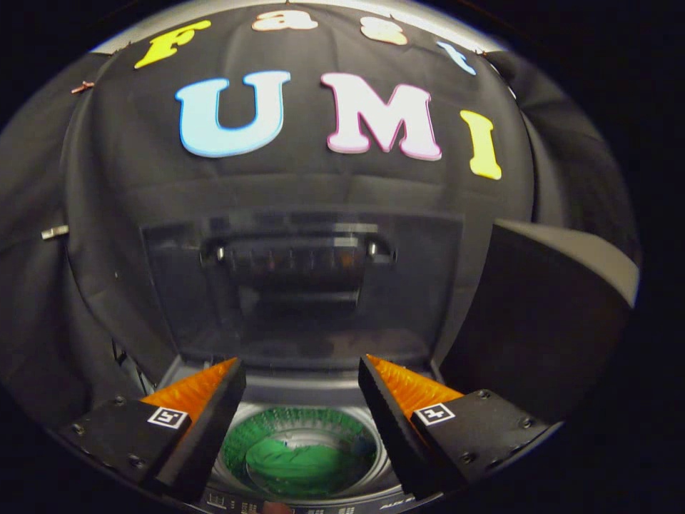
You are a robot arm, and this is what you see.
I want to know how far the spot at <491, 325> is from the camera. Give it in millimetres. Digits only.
225
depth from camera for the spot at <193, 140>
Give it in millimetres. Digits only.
433
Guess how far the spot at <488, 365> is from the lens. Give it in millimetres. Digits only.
210
